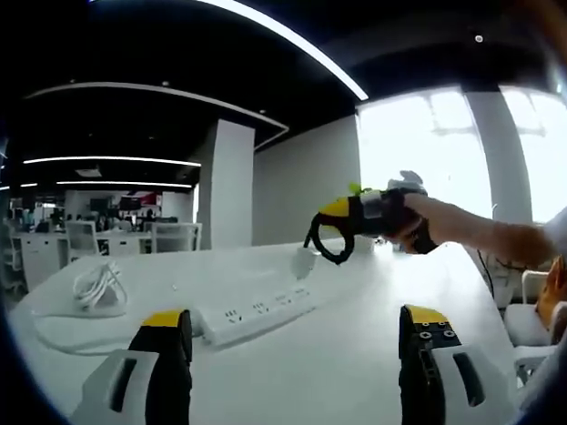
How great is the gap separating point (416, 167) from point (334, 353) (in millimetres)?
2369

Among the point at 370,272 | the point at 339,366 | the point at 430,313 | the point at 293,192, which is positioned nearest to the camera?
the point at 430,313

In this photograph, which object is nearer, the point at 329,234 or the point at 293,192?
the point at 329,234

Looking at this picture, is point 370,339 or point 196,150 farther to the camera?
point 196,150

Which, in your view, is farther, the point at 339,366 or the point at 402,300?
the point at 402,300

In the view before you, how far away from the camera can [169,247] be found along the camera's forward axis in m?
1.40

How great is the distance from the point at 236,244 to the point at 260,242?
22.18 inches

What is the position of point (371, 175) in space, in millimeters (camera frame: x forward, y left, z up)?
(2288, -1140, 496)

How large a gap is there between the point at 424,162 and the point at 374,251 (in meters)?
1.70

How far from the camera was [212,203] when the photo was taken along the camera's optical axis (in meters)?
2.84

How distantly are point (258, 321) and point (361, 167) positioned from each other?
2466mm

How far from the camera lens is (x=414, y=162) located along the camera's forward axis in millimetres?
1863

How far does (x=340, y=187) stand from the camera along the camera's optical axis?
252.7 cm

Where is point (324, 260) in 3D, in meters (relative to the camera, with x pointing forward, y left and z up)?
(0.706, -0.156, -0.183)

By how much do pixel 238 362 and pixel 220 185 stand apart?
9.783ft

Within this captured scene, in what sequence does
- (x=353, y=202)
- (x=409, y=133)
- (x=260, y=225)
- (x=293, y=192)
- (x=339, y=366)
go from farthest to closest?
(x=260, y=225) > (x=293, y=192) > (x=409, y=133) > (x=353, y=202) > (x=339, y=366)

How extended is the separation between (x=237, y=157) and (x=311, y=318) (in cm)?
314.3

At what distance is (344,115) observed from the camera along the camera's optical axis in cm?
249.4

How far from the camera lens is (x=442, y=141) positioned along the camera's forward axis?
156.8 cm

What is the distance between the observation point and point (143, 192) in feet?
13.43

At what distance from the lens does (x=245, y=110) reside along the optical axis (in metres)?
2.61

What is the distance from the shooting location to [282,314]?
249 millimetres

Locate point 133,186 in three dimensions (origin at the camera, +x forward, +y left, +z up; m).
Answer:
(3.917, 3.972, 0.753)
